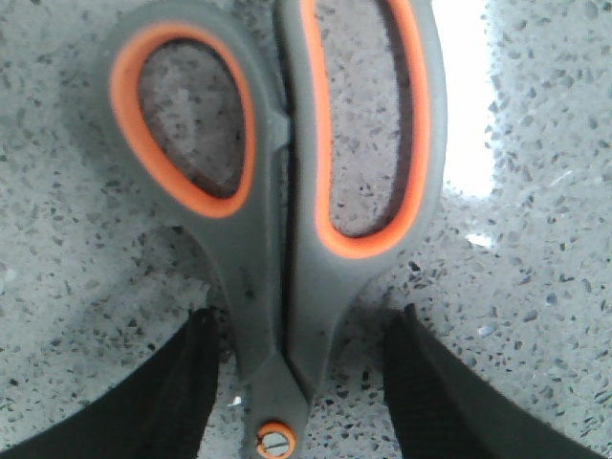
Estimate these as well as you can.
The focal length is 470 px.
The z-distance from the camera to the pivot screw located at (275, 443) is 5.0 inches.
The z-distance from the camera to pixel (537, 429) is 2.8 inches.
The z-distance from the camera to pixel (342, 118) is 4.5 inches.
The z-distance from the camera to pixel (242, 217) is 4.4 inches.
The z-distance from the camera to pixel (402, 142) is 4.5 inches.
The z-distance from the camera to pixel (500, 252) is 4.7 inches.
